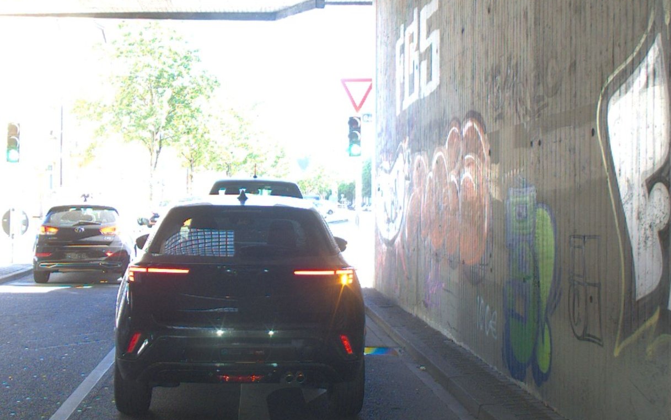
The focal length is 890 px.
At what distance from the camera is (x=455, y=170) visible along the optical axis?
9.57 meters

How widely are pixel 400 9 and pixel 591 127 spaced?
740cm

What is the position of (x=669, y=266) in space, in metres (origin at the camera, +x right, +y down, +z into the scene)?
(1.75, 0.28, 4.78)

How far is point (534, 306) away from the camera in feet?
22.8

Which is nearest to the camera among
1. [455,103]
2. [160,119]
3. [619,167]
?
[619,167]

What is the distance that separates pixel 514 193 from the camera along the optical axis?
24.6 feet

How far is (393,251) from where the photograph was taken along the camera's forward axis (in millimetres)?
13335

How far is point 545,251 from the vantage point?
22.0ft

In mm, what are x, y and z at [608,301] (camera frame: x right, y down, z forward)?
(1674, 532, 5592)

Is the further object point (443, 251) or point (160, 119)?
point (160, 119)

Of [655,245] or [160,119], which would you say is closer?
[655,245]

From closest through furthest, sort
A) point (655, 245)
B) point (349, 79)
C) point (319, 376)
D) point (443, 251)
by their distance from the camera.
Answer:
point (655, 245)
point (319, 376)
point (443, 251)
point (349, 79)

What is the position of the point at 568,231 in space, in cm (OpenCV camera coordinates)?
(160, 14, 626)

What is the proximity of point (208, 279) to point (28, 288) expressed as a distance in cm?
993

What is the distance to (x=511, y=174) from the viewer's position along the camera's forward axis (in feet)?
24.7

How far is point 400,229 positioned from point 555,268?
249 inches

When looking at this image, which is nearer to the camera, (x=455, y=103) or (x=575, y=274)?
(x=575, y=274)

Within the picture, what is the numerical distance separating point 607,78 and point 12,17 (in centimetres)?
1340

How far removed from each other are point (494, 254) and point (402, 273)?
4.71 meters

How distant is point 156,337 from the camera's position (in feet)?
19.0

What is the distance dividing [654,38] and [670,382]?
1.77 m

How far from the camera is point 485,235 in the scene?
8379mm

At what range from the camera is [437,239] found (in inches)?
410
